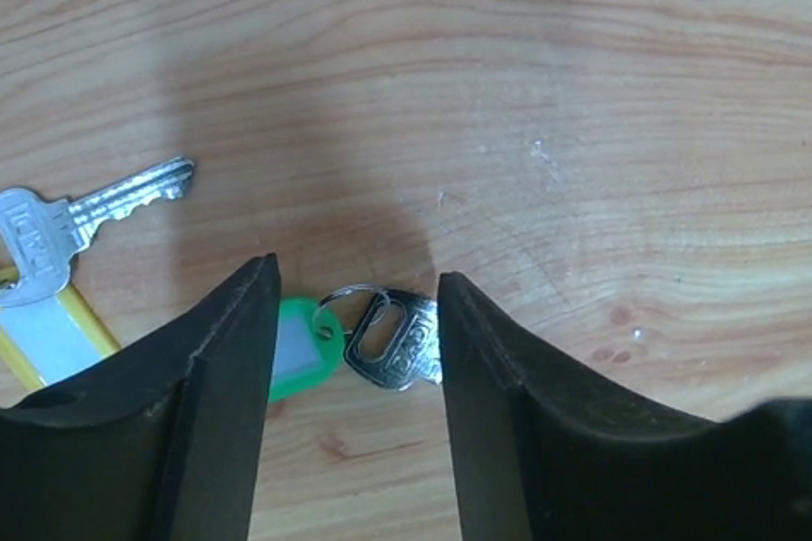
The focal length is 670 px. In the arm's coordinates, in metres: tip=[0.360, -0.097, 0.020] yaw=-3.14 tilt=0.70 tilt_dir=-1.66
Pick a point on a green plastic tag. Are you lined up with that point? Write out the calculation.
Green plastic tag: pixel (309, 348)
Where the gripper would land if it went straight down: (351, 268)
Gap right in the image ≈ -0.010 m
Gap up in the image ≈ -0.019 m
Image right, in the arm's axes = (cos(yaw), sin(yaw)) = (cos(-3.14), sin(-3.14)) = (-1.000, -0.002)
Image up, in the arm's axes = (-sin(yaw), cos(yaw)) = (0.002, -1.000)
Move = gap right × image right + gap up × image up = -0.010 × (-1.000, -0.002) + (-0.019) × (0.002, -1.000) = (0.010, 0.019) m
Target = tip + move = (0.360, -0.097) + (0.010, 0.019) = (0.370, -0.078) m
Distance to move = √(0.010² + 0.019²) = 0.021 m
Lined up (within 0.02 m)? 0.021 ≥ 0.02, so no
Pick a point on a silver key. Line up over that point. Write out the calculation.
Silver key: pixel (43, 233)
Where the gripper would land if it went straight down: (351, 268)
Gap right in the image ≈ -0.069 m
Gap up in the image ≈ 0.009 m
Image right, in the arm's axes = (cos(yaw), sin(yaw)) = (cos(-3.14), sin(-3.14)) = (-1.000, -0.002)
Image up, in the arm's axes = (-sin(yaw), cos(yaw)) = (0.002, -1.000)
Move = gap right × image right + gap up × image up = -0.069 × (-1.000, -0.002) + 0.009 × (0.002, -1.000) = (0.069, -0.009) m
Target = tip + move = (0.360, -0.097) + (0.069, -0.009) = (0.429, -0.106) m
Distance to move = √(0.069² + (-0.009)²) = 0.070 m
Lined up before moving (within 0.02 m)? 0.070 ≥ 0.02, so no
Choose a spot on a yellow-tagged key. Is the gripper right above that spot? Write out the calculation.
Yellow-tagged key: pixel (47, 339)
Where the gripper would land if it went straight down: (351, 268)
Gap right in the image ≈ -0.070 m
Gap up in the image ≈ -0.016 m
Image right, in the arm's axes = (cos(yaw), sin(yaw)) = (cos(-3.14), sin(-3.14)) = (-1.000, -0.002)
Image up, in the arm's axes = (-sin(yaw), cos(yaw)) = (0.002, -1.000)
Move = gap right × image right + gap up × image up = -0.070 × (-1.000, -0.002) + (-0.016) × (0.002, -1.000) = (0.070, 0.016) m
Target = tip + move = (0.360, -0.097) + (0.070, 0.016) = (0.430, -0.081) m
Distance to move = √(0.070² + 0.016²) = 0.072 m
Lined up (within 0.02 m)? 0.072 ≥ 0.02, so no
